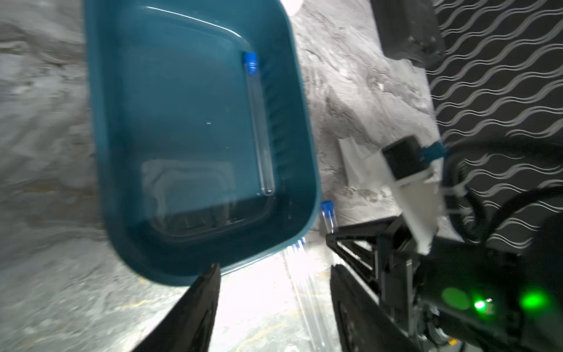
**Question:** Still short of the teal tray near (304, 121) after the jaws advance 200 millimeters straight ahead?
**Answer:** No.

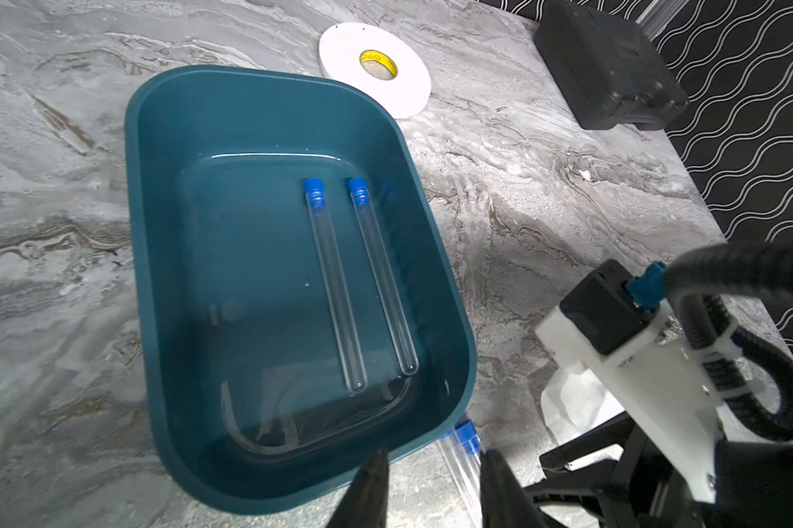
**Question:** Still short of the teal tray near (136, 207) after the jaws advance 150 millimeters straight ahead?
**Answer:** No.

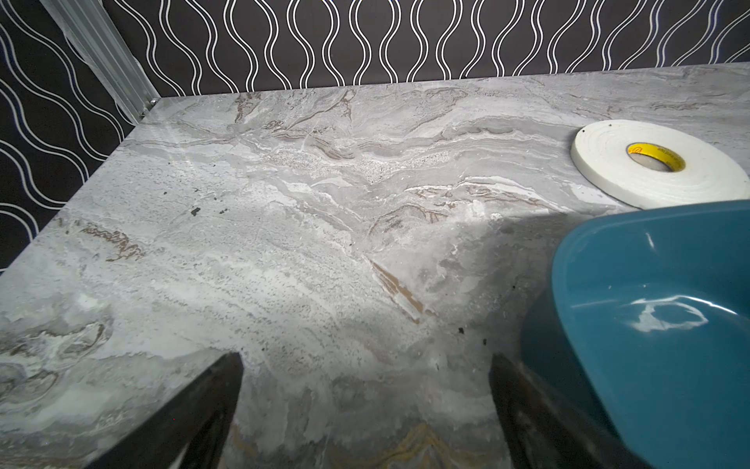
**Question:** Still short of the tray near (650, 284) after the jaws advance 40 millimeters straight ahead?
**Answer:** Yes.

